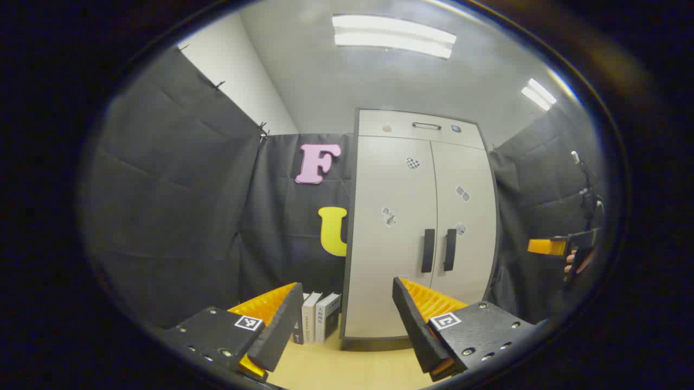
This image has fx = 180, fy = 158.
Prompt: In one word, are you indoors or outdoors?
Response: Indoors

Prompt: Compute the depth of the spot at <300, 204> in camera coordinates. Use inches. Answer in JSON.
Response: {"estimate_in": 40.4}

Prompt: Check whether the spot at <376, 176> lies at a greater depth than the spot at <380, 98>. Answer in JSON.
Response: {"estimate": false}

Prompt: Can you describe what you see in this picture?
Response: Between my black and orange gripper fingers is a pale cabinet with two doors and dark handles, beside a few upright books and a pink F and a yellow U on black fabric, with another orange-tipped gripper off to the right.

Prompt: Let me know the depth of the shoe cabinet at pixel <420, 227>. Use inches. Answer in JSON.
Response: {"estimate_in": 19.4}

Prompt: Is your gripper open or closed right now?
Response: It's open.

Prompt: distance from the spot at <447, 294> to the spot at <345, 184> (inches)? Answer in JSON.
Response: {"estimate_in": 34.4}

